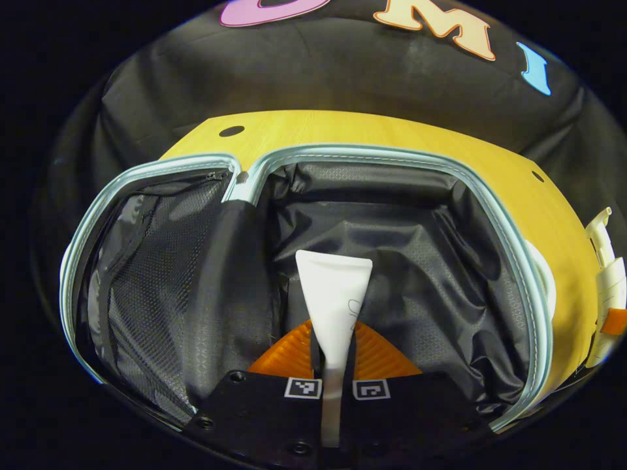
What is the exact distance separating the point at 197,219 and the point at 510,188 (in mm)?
545

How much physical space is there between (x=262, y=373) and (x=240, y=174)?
0.162 meters

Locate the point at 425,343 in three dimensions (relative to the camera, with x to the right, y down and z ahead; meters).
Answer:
(0.091, 0.103, 0.134)

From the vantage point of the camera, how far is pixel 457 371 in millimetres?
111

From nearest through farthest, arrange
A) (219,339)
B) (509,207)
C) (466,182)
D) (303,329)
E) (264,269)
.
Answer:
1. (219,339)
2. (303,329)
3. (264,269)
4. (466,182)
5. (509,207)

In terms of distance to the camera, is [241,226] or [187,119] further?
[187,119]

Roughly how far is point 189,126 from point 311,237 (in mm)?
607

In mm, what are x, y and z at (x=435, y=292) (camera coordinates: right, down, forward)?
(111, 61, 162)

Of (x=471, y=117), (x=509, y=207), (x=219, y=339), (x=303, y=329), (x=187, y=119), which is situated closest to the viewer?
(x=219, y=339)

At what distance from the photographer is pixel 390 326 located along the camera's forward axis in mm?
147

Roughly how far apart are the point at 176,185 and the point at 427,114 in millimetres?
593

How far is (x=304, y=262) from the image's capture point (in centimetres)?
14.5

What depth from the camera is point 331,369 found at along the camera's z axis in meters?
0.089

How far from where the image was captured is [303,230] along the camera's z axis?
0.645 ft

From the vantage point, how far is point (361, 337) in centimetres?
10.6

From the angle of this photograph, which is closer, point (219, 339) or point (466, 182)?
point (219, 339)

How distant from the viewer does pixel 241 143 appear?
340 mm

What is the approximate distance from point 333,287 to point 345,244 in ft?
0.217

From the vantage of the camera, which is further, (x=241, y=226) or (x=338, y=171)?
(x=338, y=171)

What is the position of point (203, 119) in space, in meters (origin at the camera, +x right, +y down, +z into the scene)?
(-0.332, -0.378, 0.457)

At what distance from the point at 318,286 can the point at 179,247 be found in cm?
13.1

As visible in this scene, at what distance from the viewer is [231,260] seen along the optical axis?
0.386 feet

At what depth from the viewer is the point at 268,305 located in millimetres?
133
